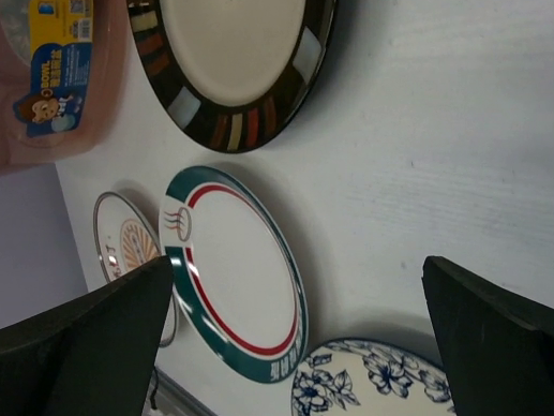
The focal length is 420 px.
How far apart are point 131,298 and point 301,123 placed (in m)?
0.191

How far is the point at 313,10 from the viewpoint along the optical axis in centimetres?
22.5

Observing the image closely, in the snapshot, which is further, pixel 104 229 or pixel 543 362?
pixel 104 229

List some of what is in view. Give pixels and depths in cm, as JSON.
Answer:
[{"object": "teal-rimmed plate", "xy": [237, 273], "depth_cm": 38.8}, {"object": "sunburst", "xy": [135, 244], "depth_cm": 53.6}, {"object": "black-rimmed plate", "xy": [231, 38], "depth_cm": 29.8}]

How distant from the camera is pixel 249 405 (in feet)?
1.466

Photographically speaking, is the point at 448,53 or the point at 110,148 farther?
the point at 110,148

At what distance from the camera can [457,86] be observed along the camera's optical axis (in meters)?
0.199

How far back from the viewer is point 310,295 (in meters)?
0.323

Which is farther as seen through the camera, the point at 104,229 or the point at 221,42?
the point at 104,229

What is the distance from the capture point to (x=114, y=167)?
20.74 inches

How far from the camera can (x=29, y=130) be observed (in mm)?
403

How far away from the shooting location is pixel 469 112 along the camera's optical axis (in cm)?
19.7

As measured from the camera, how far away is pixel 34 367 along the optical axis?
7.5 cm

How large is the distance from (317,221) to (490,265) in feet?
0.388

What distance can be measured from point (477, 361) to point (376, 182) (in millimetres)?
157

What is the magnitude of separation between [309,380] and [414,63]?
241 mm

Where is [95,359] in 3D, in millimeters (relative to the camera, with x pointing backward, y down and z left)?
(-97, 34, 40)

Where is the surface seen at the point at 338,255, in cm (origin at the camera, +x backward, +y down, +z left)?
(-29.0, 3.3, -4.2)
